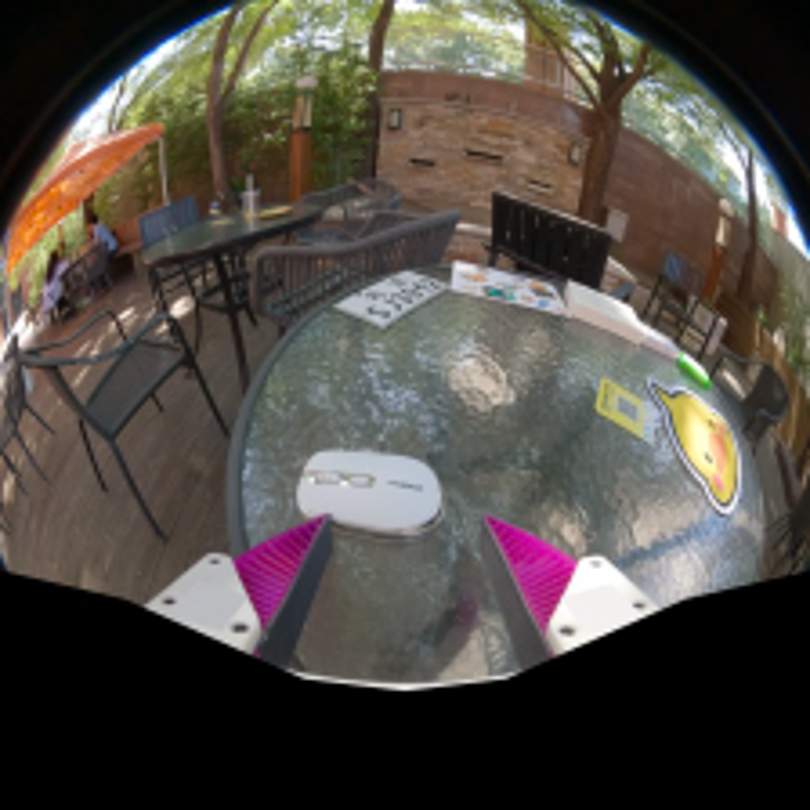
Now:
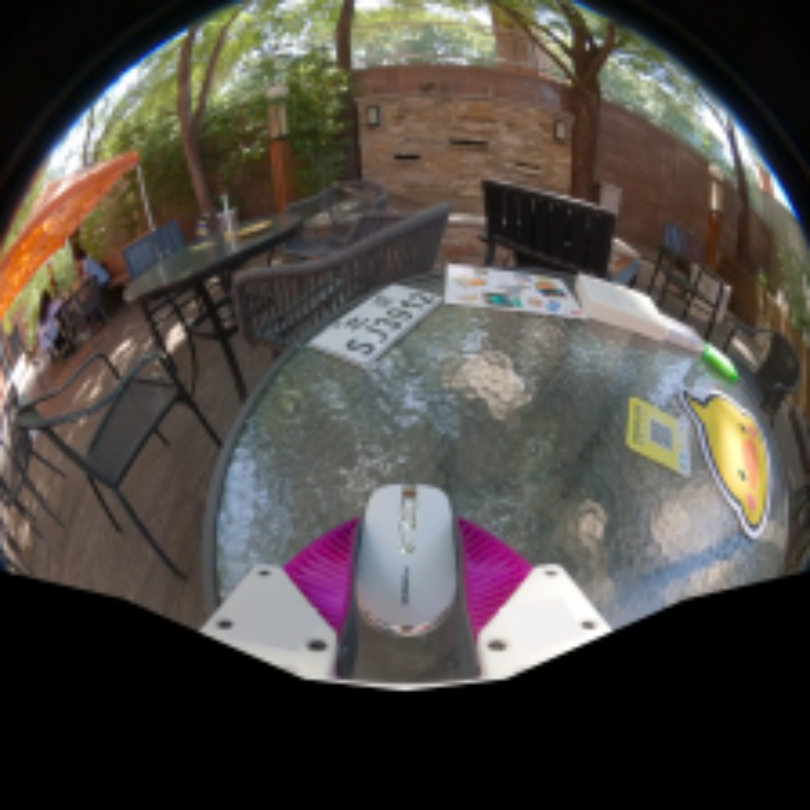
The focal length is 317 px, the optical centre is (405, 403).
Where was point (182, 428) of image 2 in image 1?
[179, 396]
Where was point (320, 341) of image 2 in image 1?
[343, 305]
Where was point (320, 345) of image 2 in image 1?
[343, 308]
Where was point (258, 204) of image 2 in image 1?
[272, 192]
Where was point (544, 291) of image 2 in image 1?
[535, 291]
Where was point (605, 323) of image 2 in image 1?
[587, 323]
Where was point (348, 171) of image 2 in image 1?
[364, 170]
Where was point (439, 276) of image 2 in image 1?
[446, 269]
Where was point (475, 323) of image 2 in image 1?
[474, 311]
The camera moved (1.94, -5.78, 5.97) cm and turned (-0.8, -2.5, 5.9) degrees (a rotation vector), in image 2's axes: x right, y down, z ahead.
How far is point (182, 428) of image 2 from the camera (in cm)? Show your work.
Same point in image 1: (179, 396)
Lens distortion: too large to triangulate
Estimated depth ≈ 124.8 cm
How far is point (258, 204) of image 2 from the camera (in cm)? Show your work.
Same point in image 1: (272, 192)
Lens distortion: too large to triangulate
Estimated depth ≈ 334.6 cm
